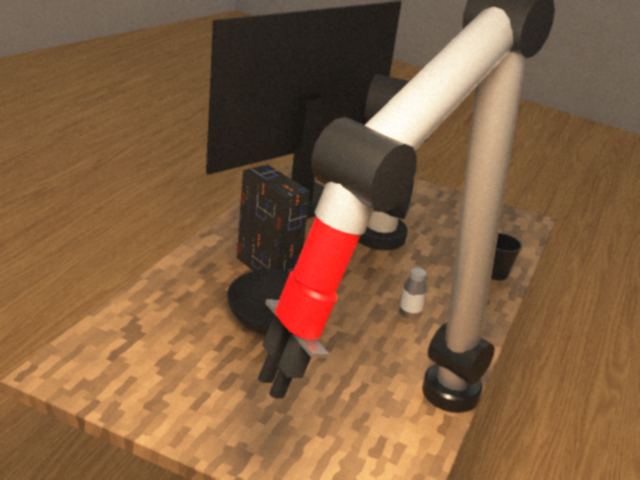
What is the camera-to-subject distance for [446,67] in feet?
2.911

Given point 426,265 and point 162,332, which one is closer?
point 162,332

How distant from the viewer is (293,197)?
1519 mm

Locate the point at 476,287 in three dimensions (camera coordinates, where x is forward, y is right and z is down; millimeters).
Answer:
(1210, 241, 73)

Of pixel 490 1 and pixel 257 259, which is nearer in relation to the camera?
pixel 490 1

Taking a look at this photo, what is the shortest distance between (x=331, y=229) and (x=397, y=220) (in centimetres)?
97.4

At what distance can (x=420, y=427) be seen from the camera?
1.301 metres

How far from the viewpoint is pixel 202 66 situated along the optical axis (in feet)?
16.102

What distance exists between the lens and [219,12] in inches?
238.22

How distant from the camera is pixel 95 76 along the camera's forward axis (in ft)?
14.879

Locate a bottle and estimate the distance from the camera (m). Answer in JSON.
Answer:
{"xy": [413, 294], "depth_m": 1.541}

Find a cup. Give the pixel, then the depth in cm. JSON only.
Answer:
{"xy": [505, 256], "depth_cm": 169.5}

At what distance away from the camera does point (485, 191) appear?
1103 millimetres

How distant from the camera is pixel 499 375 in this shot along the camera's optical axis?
2.555 m

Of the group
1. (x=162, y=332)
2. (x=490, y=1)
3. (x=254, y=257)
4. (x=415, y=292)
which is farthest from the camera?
(x=254, y=257)

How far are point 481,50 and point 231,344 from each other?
0.751 meters

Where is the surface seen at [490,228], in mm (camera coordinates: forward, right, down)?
(1144, 248, -17)

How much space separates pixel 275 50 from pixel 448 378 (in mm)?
797

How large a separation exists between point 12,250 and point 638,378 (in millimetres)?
2239
